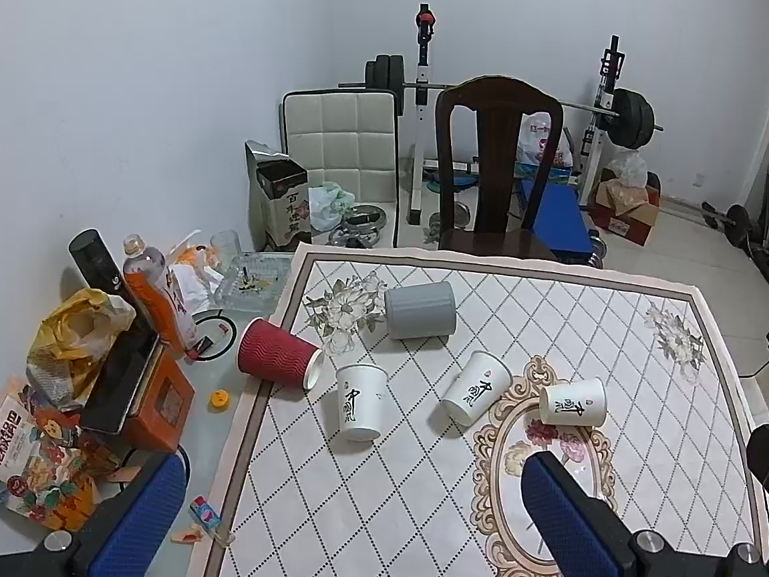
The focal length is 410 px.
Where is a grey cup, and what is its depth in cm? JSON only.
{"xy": [415, 310], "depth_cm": 60.4}
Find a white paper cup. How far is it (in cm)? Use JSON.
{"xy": [482, 382], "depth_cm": 52.6}
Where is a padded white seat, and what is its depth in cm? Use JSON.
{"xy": [341, 135], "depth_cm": 133.4}
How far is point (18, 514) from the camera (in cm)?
40.5
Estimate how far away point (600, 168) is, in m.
1.937
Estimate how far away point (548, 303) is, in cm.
68.9
